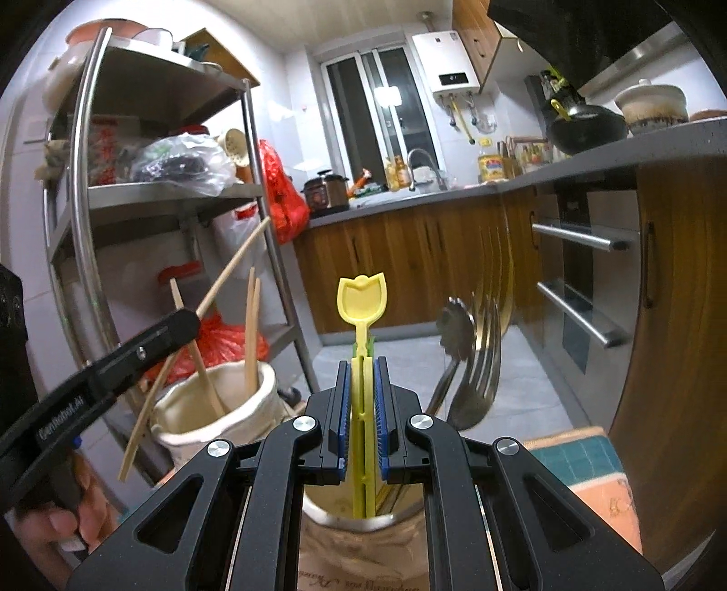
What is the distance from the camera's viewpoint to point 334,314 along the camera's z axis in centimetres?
169.6

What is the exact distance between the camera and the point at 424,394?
43.64 inches

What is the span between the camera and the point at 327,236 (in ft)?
5.075

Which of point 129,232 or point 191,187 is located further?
point 129,232

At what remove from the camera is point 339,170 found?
6.460ft

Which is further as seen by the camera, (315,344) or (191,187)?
(315,344)

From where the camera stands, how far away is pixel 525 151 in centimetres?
130.1

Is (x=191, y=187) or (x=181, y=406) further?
(x=191, y=187)

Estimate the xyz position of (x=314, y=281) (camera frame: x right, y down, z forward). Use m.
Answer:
(-0.296, -0.111, 1.658)

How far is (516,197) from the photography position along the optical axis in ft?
3.377

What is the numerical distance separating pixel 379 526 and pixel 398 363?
1.350 m

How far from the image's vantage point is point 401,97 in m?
1.771

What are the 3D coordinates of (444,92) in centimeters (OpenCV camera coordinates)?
(55.5, -142.9, 148.4)

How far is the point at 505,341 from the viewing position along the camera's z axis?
131.4 cm

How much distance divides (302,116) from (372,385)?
7.188ft

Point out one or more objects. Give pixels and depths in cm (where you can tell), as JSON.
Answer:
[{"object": "metal fork", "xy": [480, 368], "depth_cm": 11.0}, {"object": "cream ceramic holder", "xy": [214, 410], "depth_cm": 16.1}, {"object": "steel shelf rack", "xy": [91, 192]}, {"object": "metal spoon", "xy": [454, 332], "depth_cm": 11.9}, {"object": "yellow plastic spoon", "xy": [362, 298], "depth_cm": 15.1}, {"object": "chopstick", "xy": [222, 279]}]

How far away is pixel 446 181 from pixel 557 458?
1877mm

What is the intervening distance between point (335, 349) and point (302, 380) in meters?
0.424
